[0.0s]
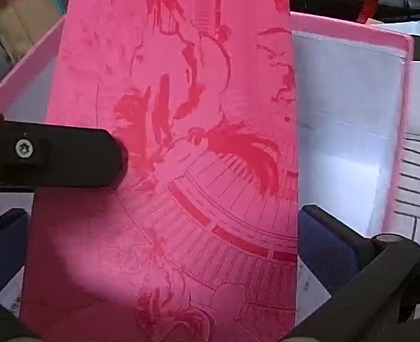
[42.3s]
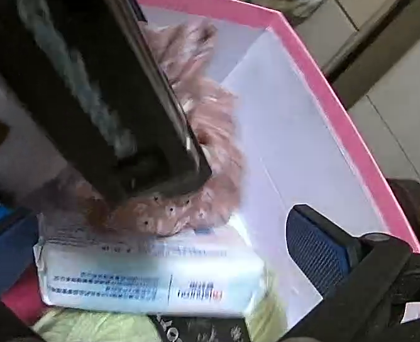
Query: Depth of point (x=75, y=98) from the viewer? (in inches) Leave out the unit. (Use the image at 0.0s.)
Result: 5.8
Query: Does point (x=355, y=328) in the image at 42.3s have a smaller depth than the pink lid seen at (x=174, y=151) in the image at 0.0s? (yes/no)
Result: yes
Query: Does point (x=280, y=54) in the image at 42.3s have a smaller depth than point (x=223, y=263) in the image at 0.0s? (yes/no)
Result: no
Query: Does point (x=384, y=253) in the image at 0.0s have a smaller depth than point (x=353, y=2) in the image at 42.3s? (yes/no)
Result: yes
